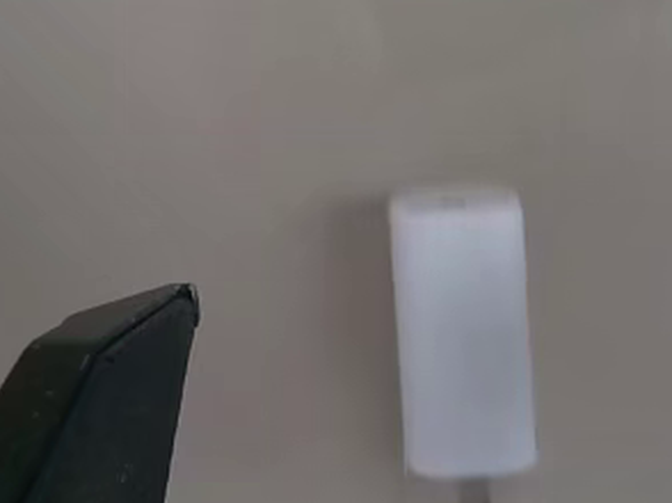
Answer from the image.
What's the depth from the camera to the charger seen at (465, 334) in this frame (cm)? Estimated at 14.9 cm.
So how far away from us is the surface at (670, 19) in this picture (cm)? Around 16.8 cm.
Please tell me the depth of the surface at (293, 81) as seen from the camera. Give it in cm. Looks like 17.8 cm.
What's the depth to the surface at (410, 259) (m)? Looks like 0.147 m.
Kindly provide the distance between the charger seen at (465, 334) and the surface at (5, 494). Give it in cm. I get 9.6 cm.
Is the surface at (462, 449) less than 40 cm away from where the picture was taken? Yes
